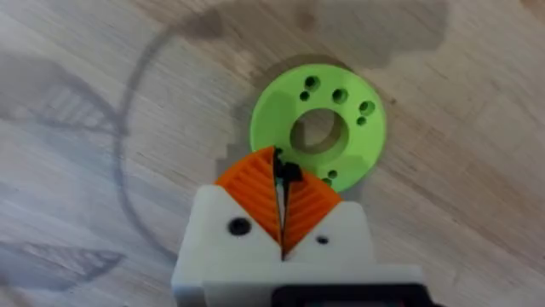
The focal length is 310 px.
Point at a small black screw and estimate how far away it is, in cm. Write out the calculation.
Pixel: (239, 226)
Endpoints: (227, 226), (250, 226)
Size in pixels = 250 - 227 = 23 px
True size ~ 1.0 cm
Depth = focal length * true size / size in pixels = 310 * 1.0 / 23 = 13.5 cm
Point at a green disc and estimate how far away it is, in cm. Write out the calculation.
Pixel: (315, 86)
Endpoints: (263, 92), (381, 149)
Size in pixels = sqrt((381 - 263)**2 + (149 - 92)**2) = 131 px
True size ~ 8.5 cm
Depth = focal length * true size / size in pixels = 310 * 8.5 / 131 = 20.1 cm
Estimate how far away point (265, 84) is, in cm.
20.5
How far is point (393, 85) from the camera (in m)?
0.210
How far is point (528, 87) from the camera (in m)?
0.216
